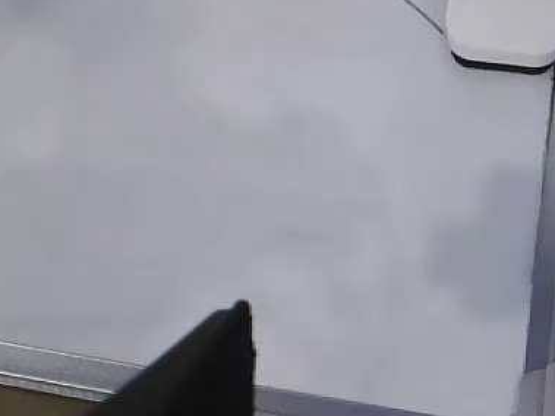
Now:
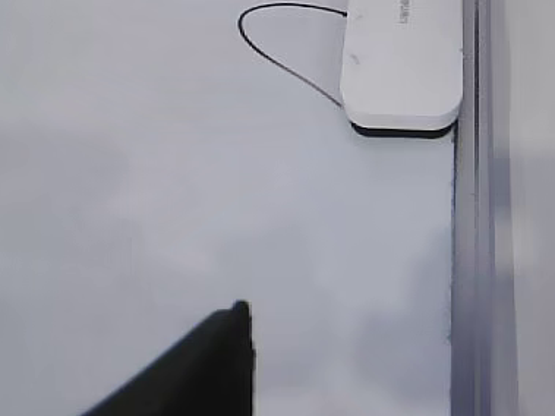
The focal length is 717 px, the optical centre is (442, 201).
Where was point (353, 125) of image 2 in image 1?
[454, 55]
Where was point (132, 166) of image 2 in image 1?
[243, 78]
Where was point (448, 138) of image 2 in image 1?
[548, 75]
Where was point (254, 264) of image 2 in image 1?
[351, 185]
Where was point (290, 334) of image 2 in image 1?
[382, 256]
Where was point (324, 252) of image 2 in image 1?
[417, 180]
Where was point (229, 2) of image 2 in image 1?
out of view
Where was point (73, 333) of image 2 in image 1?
[188, 233]
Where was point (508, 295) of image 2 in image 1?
out of view
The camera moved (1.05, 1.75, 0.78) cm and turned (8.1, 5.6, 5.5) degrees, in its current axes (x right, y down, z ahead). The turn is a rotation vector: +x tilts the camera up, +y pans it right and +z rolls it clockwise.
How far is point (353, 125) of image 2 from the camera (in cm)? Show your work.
In image 1: (454, 55)
Lens distortion: small
Without the rotation = (454, 55) rotated by (-8.1, -5.6, -5.5) degrees = (375, 161)
Shift in y = 161 − 125 = 36 px
Pixels from centre = 161 − 201 = -40 px
Depth = (focal length × move down − pixels from centre × move ahead) / shift = (717 × 1.75 − (-40) × 0.78) / 36 = (1254.75 − (-31.2)) / 36 = 1285.95 / 36 = 35.7 cm
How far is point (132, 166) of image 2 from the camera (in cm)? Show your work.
In image 1: (243, 78)
Lens distortion: small
Without the rotation = (243, 78) rotated by (-8.1, -5.6, -5.5) degrees = (162, 201)
Shift in y = 201 − 166 = 35 px
Pixels from centre = 201 − 201 = 0 px
Depth = (focal length × move down − pixels from centre × move ahead) / shift = (717 × 1.75 − 0 × 0.78) / 35 = (1254.75 − 0) / 35 = 1254.75 / 35 = 35.9 cm
